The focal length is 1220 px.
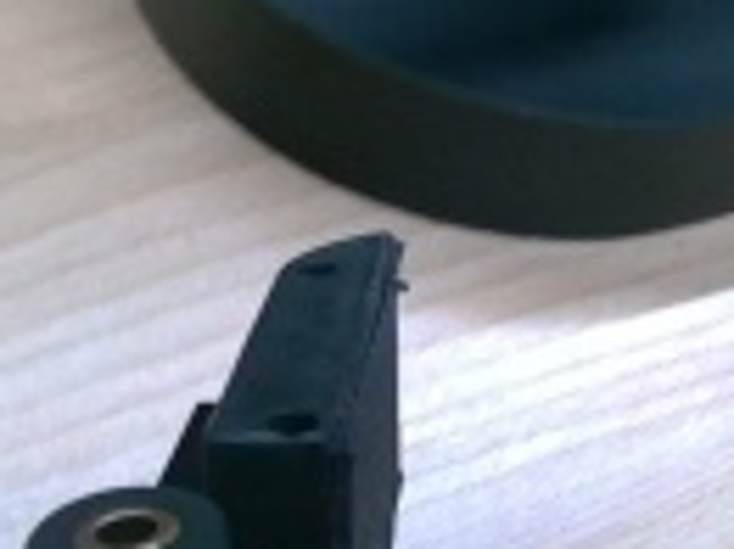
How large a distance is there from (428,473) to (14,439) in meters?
0.058

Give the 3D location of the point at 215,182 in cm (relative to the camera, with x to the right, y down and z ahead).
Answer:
(-2.4, -1.5, 20.3)

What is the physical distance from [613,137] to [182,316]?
71 millimetres

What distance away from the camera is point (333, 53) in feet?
0.608

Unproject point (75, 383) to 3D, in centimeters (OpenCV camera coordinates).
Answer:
(-4.1, 1.5, 17.7)

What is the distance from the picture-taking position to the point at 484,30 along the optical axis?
0.233 m

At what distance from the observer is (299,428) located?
0.077 m

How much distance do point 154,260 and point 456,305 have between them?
0.157 ft

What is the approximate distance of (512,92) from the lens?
0.735 ft

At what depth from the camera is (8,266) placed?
0.614 ft

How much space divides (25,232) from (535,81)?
9.6 centimetres

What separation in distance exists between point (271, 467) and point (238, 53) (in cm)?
13.3

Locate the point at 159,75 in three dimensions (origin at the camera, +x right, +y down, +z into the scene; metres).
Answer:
(-0.035, -0.035, 0.215)

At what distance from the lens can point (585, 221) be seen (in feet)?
0.664

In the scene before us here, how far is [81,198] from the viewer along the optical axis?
0.196m

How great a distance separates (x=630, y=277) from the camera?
20.5cm

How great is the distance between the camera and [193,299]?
0.619 ft
